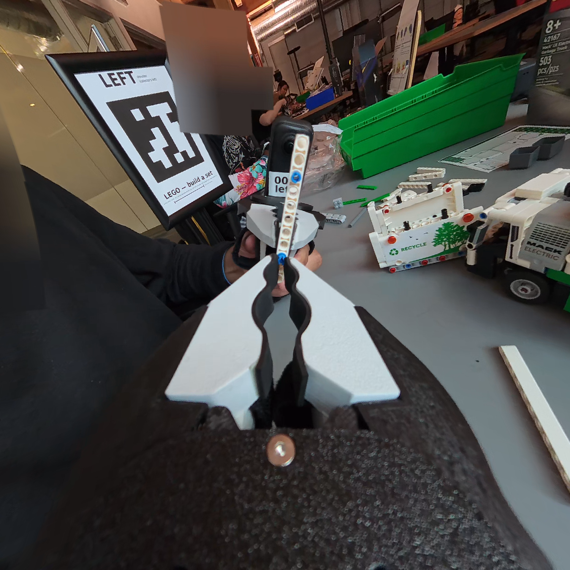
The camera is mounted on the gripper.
Question: what is distance of the point at 462,54 to the camera
(A) 141.1 in
(B) 226.4 in
Answer: (A)

Question: Which is nearer to the camera, would you say: the point at 521,531 or the point at 133,199?
(A) the point at 521,531
(B) the point at 133,199
Answer: (A)

Question: Quick one: depth of the point at 402,257?
(A) 18.8 in
(B) 10.2 in
Answer: (B)

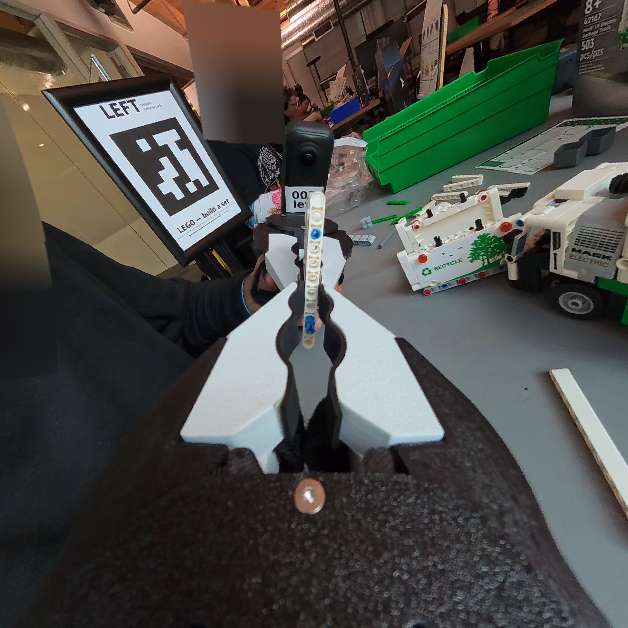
Question: what is distance of the point at 523,10 to the camera
(A) 89.3 in
(B) 54.5 in
Answer: (A)

Question: Which is nearer to the camera, would you say: the point at 74,96 or the point at 326,420?
(A) the point at 74,96
(B) the point at 326,420
Answer: (B)

Question: Quick one: depth of the point at 16,514?
(A) 4.5 in
(B) 7.2 in
Answer: (B)

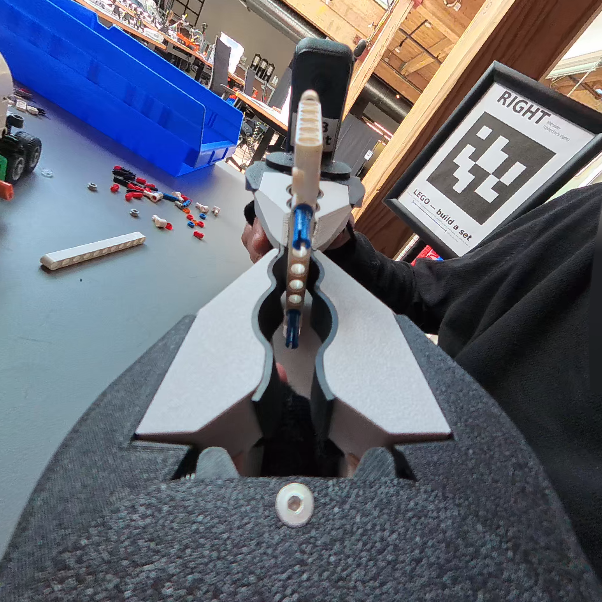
Question: what is distance of the point at 449,180 to the camera
(A) 24.3 in
(B) 35.3 in
Answer: (A)

Question: Which is nearer to the camera, would you say: the point at 508,8 or the point at 369,557?
(A) the point at 508,8
(B) the point at 369,557
Answer: (B)

Question: Quick one: depth of the point at 322,181?
(A) 1.7 in
(B) 9.0 in
(C) 5.2 in
(D) 3.0 in
Answer: (B)

